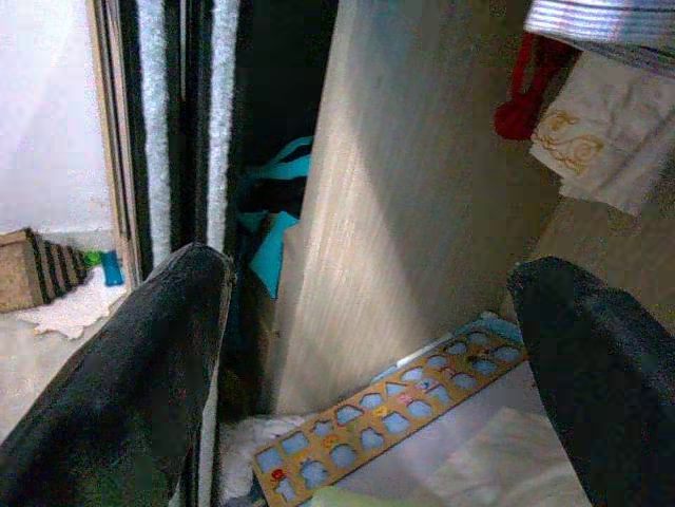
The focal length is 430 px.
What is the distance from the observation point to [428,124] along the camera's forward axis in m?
0.432

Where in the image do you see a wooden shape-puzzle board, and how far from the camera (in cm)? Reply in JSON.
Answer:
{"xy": [390, 413], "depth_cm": 56.6}

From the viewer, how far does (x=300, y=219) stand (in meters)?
0.435

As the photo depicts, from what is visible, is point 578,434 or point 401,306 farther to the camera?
point 401,306

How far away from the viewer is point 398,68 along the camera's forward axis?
37.8 cm

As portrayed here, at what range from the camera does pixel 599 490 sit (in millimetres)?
72

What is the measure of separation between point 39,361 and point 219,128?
989mm

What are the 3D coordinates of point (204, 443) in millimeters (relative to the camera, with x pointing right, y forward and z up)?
(-149, 471, -211)

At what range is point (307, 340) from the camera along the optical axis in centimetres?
53.1

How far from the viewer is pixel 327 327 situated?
21.07 inches

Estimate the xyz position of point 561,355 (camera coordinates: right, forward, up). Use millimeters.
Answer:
(42, 80, -19)

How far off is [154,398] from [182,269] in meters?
0.027

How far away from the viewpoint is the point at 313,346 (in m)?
0.545

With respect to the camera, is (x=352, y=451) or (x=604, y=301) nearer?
(x=604, y=301)

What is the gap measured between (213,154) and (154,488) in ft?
0.747

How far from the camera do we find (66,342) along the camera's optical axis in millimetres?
1026

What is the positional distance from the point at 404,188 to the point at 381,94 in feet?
0.370

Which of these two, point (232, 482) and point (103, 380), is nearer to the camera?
point (103, 380)
